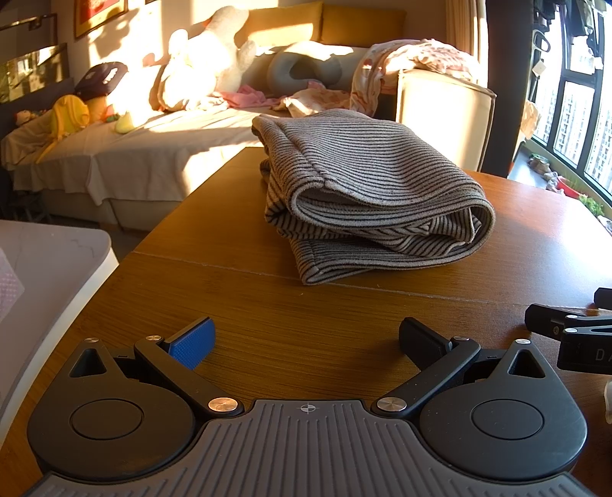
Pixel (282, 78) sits 103 cm from the camera.
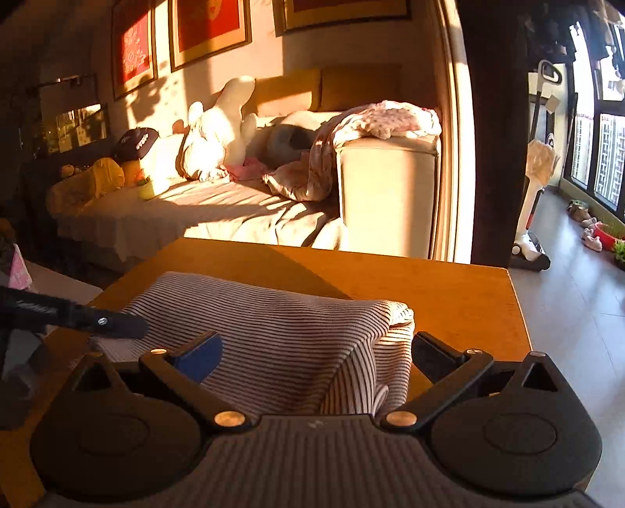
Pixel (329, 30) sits 116 cm from the camera.
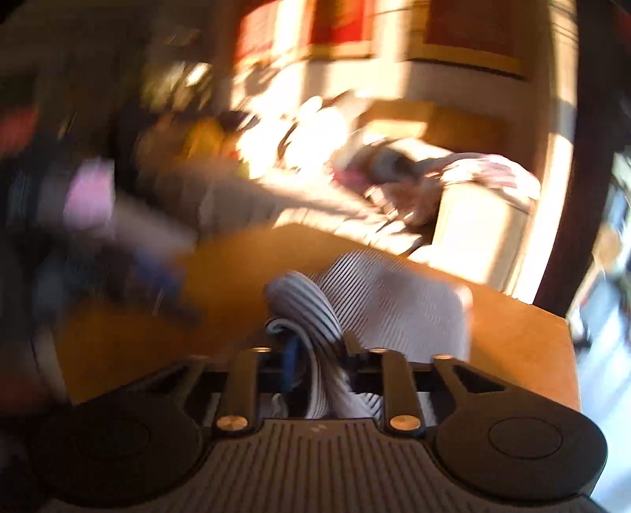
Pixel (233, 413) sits 6 cm from the camera.
